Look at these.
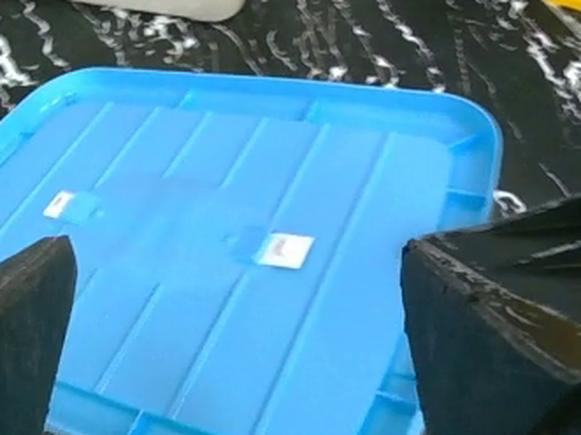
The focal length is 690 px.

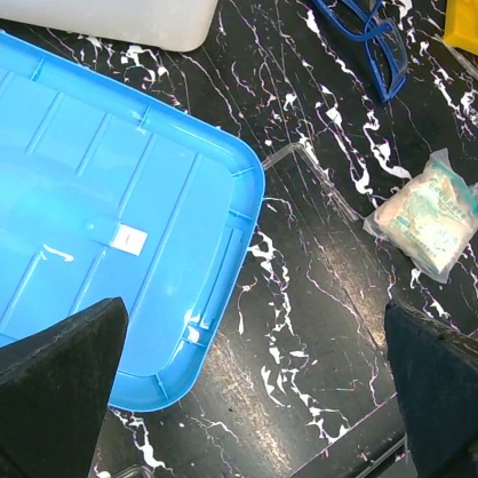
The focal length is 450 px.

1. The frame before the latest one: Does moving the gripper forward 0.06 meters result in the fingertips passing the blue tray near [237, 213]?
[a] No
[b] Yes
[a]
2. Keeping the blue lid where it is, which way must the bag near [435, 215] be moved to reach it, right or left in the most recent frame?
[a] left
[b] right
[a]
